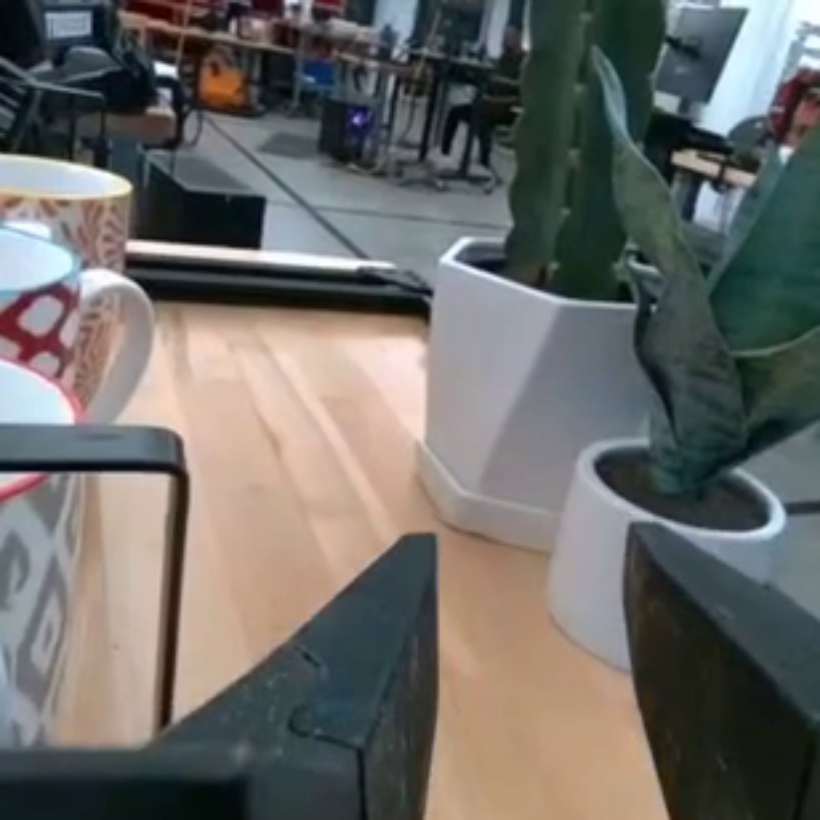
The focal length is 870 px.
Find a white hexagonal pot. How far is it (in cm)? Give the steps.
Position in the image: (536, 384)
Edges: (520, 545), (548, 293)
Size in the image = sqrt((548 - 520)^2 + (545 - 293)^2) = 254 px
Real size ≈ 13.4 cm
Distance = focal length * real size / size in the image = 870 * 13.4 / 254 = 45.9 cm
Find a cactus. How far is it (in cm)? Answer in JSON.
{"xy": [595, 11], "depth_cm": 38.4}
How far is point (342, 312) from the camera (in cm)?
76.3
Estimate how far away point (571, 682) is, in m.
0.358
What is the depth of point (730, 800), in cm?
7.6
